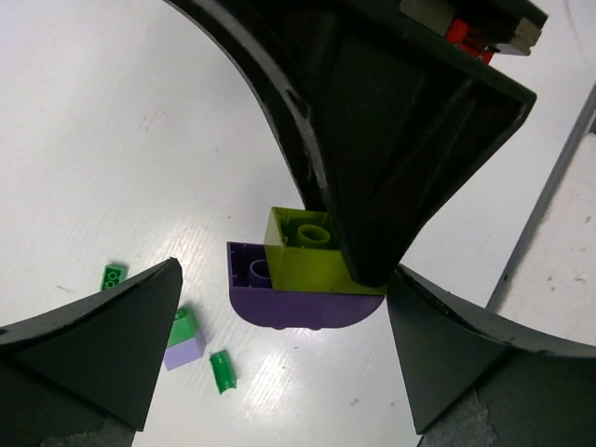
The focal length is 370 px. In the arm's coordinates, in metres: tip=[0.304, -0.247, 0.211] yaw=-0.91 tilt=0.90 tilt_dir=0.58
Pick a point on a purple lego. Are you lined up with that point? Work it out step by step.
Purple lego: pixel (264, 306)
Spot straight below the gripper: (282, 269)
Gap right in the image: about -0.007 m
Gap up in the image: about -0.014 m
Image right, in the arm's axes = (cos(yaw), sin(yaw)) = (cos(-0.91), sin(-0.91)) = (0.614, -0.790)
Image up, in the arm's axes = (-sin(yaw), cos(yaw)) = (0.790, 0.614)
Move = gap right * image right + gap up * image up = -0.007 * (0.614, -0.790) + (-0.014) * (0.790, 0.614) = (-0.015, -0.003) m
Goal = tip + move = (0.304, -0.247) + (-0.015, -0.003) = (0.289, -0.250) m
Distance to move = sqrt((-0.015)^2 + (-0.003)^2) = 0.015 m
Lined up (within 0.02 m)? 0.015 < 0.02, so yes
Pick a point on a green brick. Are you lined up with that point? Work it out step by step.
Green brick: pixel (184, 326)
Spot straight below the gripper: (282, 269)
Gap right in the image: about -0.073 m
Gap up in the image: about -0.068 m
Image right, in the arm's axes = (cos(yaw), sin(yaw)) = (cos(-0.91), sin(-0.91)) = (0.614, -0.790)
Image up, in the arm's axes = (-sin(yaw), cos(yaw)) = (0.790, 0.614)
Move = gap right * image right + gap up * image up = -0.073 * (0.614, -0.790) + (-0.068) * (0.790, 0.614) = (-0.099, 0.016) m
Goal = tip + move = (0.304, -0.247) + (-0.099, 0.016) = (0.205, -0.231) m
Distance to move = sqrt((-0.099)^2 + 0.016^2) = 0.100 m
Lined up (within 0.02 m)? 0.100 >= 0.02, so no
